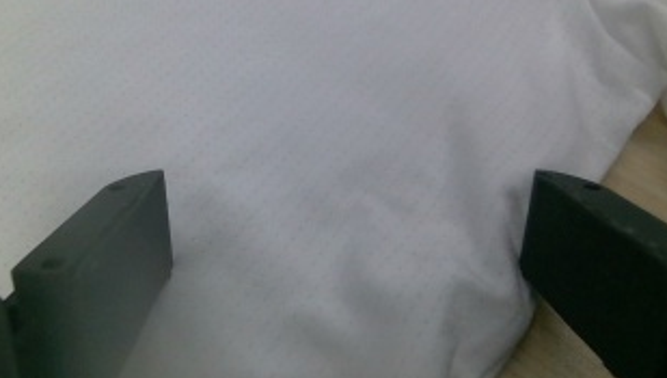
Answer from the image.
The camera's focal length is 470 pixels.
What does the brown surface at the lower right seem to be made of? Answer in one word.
wood
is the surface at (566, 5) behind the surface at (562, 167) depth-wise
Yes
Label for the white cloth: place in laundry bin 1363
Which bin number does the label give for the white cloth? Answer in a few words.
laundry bin 1363
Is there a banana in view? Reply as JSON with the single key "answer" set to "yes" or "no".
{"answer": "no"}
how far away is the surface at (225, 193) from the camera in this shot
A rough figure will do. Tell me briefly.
Approximately 10 cm.
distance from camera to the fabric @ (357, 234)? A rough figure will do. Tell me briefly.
About 10 cm.
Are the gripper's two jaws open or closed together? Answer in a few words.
open, spread apart
